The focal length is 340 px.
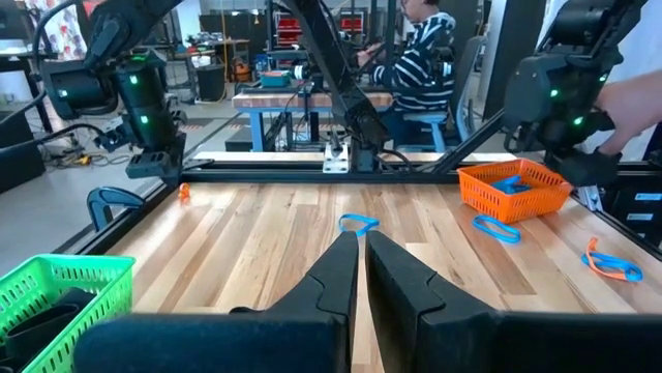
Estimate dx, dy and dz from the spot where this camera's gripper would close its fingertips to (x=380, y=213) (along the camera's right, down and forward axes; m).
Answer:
(0.065, 0.020, 0.431)

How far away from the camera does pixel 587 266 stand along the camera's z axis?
408mm

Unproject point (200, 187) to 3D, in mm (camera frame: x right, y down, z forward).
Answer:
(-256, -4, 644)

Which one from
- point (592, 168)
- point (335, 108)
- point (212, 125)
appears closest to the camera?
point (592, 168)

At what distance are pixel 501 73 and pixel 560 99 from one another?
12.264 ft

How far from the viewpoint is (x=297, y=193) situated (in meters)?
0.614

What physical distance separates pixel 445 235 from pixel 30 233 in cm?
270.1

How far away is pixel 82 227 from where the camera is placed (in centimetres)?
221.6

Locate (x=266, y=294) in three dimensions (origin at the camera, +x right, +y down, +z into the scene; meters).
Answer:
(-0.075, 0.118, 0.375)

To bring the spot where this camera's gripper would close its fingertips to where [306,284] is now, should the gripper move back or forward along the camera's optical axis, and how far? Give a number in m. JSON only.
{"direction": "back", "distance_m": 0.040}

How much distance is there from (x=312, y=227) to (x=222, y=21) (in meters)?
4.911

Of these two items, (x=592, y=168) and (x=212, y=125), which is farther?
(x=212, y=125)

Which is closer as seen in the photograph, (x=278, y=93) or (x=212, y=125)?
(x=278, y=93)

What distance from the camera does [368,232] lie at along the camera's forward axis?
0.113 metres

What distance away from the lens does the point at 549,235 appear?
18.70 inches

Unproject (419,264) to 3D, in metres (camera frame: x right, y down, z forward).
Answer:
(0.021, 0.018, 0.080)

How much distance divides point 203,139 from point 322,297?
13.022 ft

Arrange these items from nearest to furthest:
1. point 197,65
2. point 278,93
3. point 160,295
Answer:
point 160,295, point 278,93, point 197,65

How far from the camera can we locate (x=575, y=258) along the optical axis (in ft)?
1.391

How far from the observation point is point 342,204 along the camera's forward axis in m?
0.573

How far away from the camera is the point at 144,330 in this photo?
0.113 ft

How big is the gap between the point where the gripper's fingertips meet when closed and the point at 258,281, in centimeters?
31.5

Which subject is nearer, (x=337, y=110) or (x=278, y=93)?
(x=337, y=110)

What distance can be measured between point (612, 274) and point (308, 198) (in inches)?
17.08

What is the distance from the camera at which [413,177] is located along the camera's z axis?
64.6 cm

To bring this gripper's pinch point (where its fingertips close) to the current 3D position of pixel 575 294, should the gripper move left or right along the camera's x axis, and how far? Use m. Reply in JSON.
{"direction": "right", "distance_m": 0.258}

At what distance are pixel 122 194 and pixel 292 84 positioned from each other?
1.469 meters
